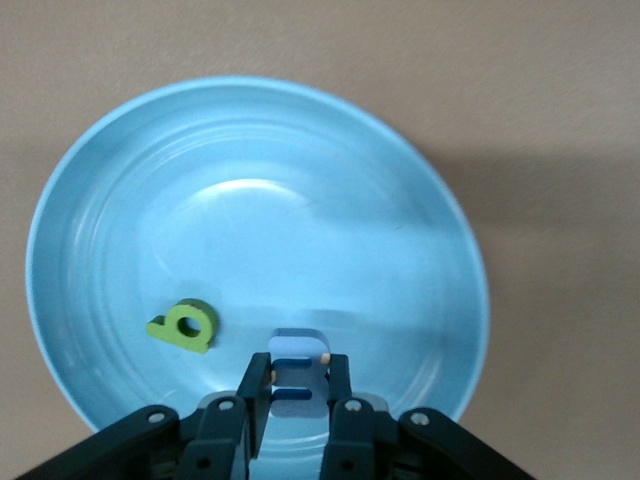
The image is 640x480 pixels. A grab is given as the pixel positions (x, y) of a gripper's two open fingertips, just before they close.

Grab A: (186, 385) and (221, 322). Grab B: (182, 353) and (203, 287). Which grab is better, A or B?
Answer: B

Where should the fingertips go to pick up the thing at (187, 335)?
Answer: [[176, 357], [195, 277]]

